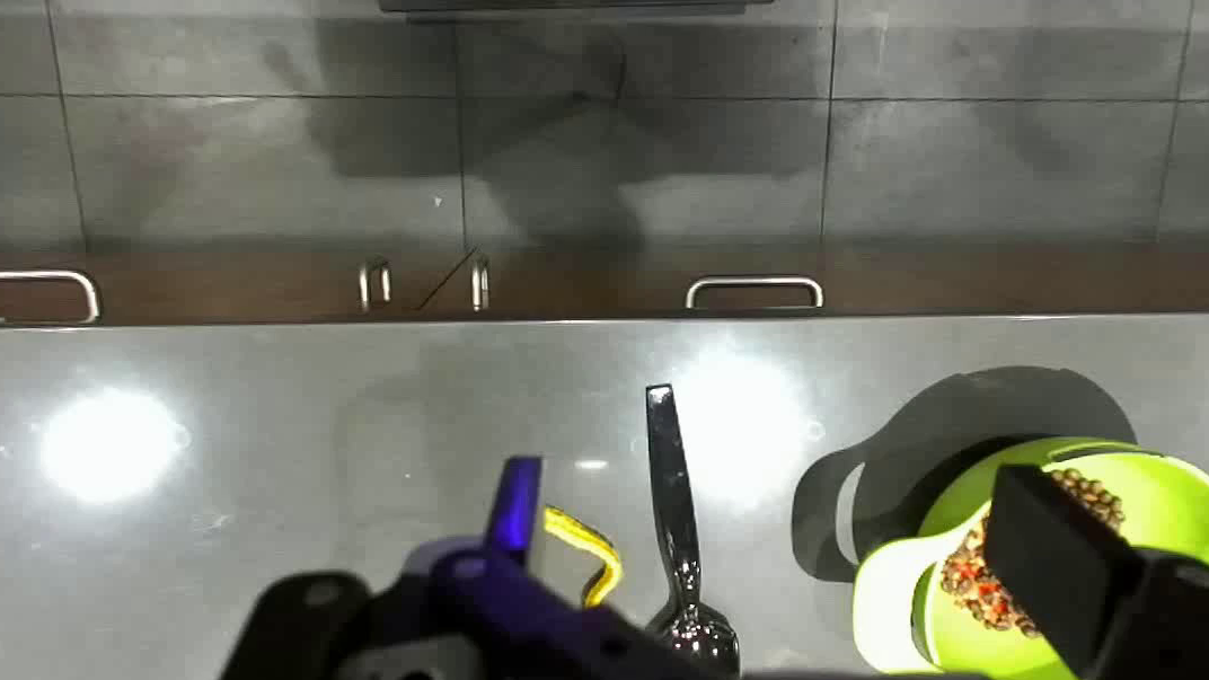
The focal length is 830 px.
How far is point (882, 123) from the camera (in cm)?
136.6
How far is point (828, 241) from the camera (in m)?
1.415
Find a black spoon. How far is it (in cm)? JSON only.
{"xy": [690, 624], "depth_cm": 54.3}
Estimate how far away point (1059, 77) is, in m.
1.371
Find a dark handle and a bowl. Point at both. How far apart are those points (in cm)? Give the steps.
Dark handle: pixel (676, 526), depth ≈ 52.7 cm
Bowl: pixel (916, 633), depth ≈ 51.3 cm
Difference across the image ≈ 16.1 cm
Depth difference = 52.7 − 51.3 = 1.4 cm
Straight-line distance = √(difference across the image² + depth difference²) = √(16.1² + 1.4²) = 16.2 cm
